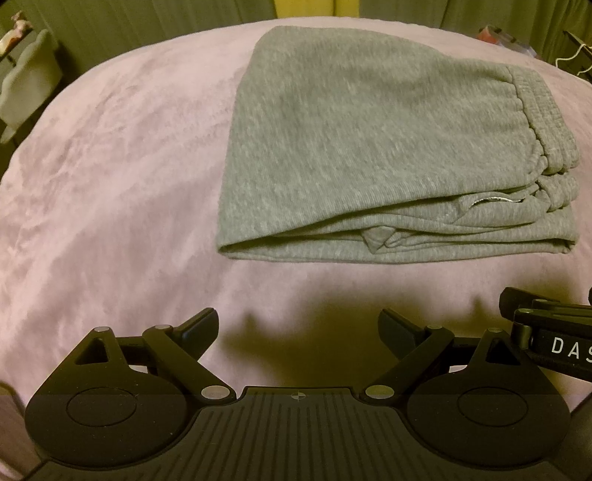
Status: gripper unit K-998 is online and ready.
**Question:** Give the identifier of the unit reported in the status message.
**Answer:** K-998

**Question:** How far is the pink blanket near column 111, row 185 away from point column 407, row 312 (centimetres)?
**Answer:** 33.5 cm

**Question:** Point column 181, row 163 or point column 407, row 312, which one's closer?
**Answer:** point column 407, row 312

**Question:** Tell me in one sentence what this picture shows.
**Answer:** A black robotic gripper is positioned in front of a folded grey garment lying on a soft pink cover.

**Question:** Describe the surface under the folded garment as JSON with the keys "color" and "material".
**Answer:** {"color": "pink", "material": "soft fabric"}

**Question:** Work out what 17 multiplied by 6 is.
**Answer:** 17 multiplied by 6 is 102.

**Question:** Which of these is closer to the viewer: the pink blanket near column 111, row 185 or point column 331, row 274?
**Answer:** point column 331, row 274

